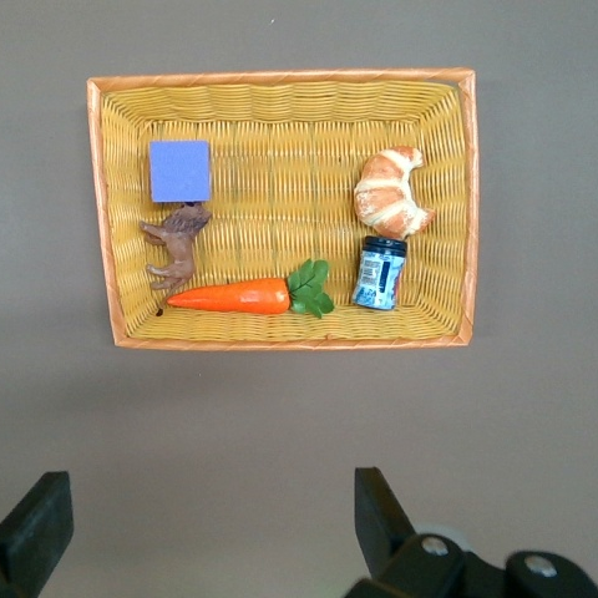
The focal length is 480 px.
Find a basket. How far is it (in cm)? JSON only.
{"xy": [292, 136], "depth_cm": 54.8}
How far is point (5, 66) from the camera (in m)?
0.55
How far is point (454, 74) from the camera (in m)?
0.47
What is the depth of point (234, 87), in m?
0.49
